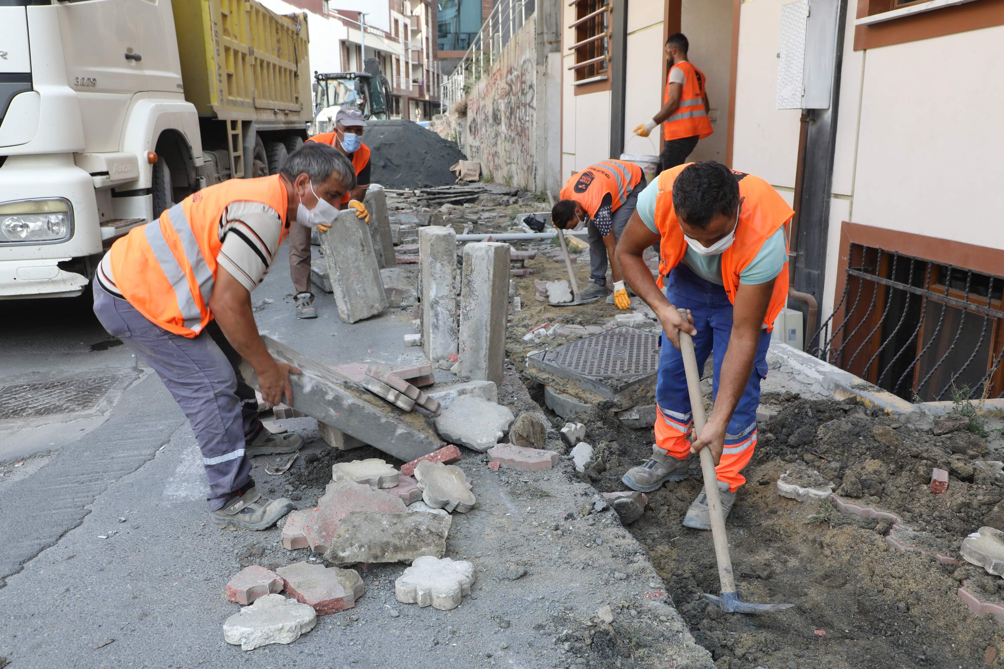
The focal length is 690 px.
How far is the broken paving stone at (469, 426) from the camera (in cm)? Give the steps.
Opposite edges: (443, 409), (507, 431)
Physical size ≈ 31.0 cm
Size in pixels = √((507 - 443)² + (431 - 409)²) = 68 px
Depth = focal length · physical size / size in pixels = 690 · 31.0 / 68 = 314.6 cm
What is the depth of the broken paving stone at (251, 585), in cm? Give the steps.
Opposite edges: (227, 598), (280, 576)
Physical size ≈ 17.8 cm
Size in pixels = √((280 - 227)² + (598 - 576)²) = 57 px
Depth = focal length · physical size / size in pixels = 690 · 17.8 / 57 = 215.5 cm
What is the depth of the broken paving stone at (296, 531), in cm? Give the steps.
Opposite edges: (301, 510), (293, 549)
Physical size ≈ 14.0 cm
Size in pixels = √((301 - 293)² + (549 - 510)²) = 40 px
Depth = focal length · physical size / size in pixels = 690 · 14.0 / 40 = 241.5 cm
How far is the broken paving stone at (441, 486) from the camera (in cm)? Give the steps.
Opposite edges: (417, 485), (470, 485)
Physical size ≈ 20.5 cm
Size in pixels = 470 - 417 = 53 px
Depth = focal length · physical size / size in pixels = 690 · 20.5 / 53 = 266.9 cm
